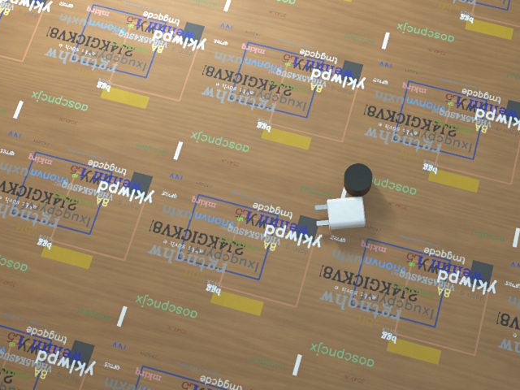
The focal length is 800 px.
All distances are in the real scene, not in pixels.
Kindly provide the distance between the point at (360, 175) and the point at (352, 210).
1.9 inches

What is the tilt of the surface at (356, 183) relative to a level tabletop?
0°

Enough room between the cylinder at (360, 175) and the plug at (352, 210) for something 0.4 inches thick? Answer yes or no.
no

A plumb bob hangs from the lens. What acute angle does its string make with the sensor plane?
73°

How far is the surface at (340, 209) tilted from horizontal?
0°

